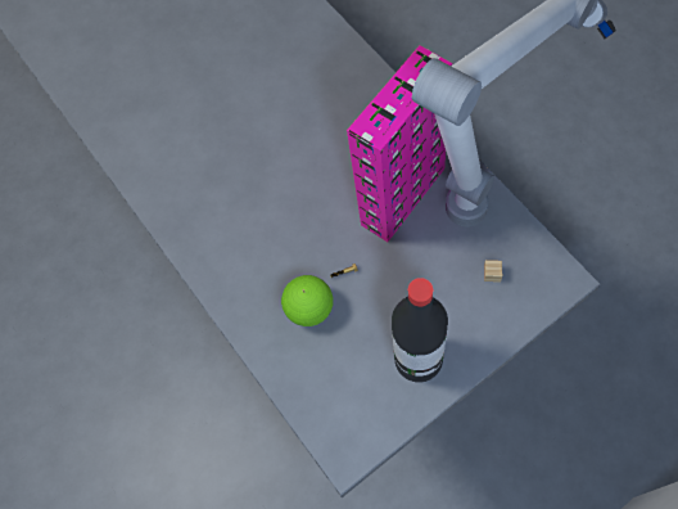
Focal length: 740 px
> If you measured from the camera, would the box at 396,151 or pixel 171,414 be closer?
box at 396,151
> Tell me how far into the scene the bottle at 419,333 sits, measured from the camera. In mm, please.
945
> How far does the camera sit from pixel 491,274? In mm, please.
1165
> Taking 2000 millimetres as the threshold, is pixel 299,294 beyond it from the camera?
nope
